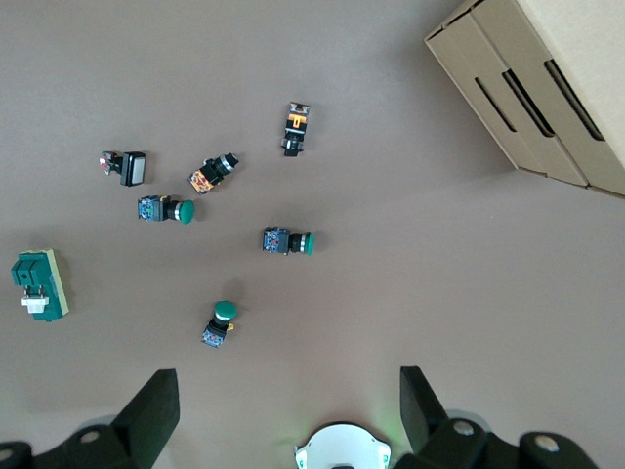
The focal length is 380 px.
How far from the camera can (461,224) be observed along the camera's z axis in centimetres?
60.9

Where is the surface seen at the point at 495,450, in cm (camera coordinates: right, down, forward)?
(4.8, 5.7, 10.0)

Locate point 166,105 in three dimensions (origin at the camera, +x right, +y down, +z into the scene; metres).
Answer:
(-0.221, -0.196, 0.561)

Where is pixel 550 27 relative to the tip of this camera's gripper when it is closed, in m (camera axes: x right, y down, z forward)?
(0.199, -0.226, 0.135)

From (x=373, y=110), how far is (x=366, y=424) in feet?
1.91

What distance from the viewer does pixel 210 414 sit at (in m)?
0.74

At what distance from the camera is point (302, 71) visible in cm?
54.3

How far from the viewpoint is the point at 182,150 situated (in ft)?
1.91

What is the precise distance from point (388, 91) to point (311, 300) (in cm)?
35.8

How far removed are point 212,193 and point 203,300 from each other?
0.629ft

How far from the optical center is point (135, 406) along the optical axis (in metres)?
0.12

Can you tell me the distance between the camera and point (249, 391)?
0.72 m

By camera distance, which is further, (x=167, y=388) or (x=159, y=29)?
(x=159, y=29)

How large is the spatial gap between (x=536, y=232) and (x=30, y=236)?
83.9cm

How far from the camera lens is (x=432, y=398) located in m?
0.12

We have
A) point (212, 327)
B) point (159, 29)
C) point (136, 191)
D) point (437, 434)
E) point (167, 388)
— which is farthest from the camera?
point (212, 327)

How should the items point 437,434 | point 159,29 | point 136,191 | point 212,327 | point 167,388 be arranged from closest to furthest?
point 437,434 → point 167,388 → point 159,29 → point 136,191 → point 212,327

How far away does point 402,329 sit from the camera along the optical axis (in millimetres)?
671

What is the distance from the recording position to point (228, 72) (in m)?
0.55

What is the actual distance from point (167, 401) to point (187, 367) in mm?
623

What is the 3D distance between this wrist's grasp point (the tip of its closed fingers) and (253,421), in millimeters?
662

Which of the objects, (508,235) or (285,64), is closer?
(285,64)

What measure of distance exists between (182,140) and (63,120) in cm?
18.2

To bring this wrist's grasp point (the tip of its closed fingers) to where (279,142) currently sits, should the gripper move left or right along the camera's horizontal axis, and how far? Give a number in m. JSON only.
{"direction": "left", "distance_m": 0.042}

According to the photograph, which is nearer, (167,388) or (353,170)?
(167,388)

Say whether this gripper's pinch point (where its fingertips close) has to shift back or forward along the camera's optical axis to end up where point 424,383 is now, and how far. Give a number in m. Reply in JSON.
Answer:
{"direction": "back", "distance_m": 0.031}

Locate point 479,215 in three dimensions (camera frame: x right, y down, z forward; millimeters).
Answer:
(265, -33, 603)
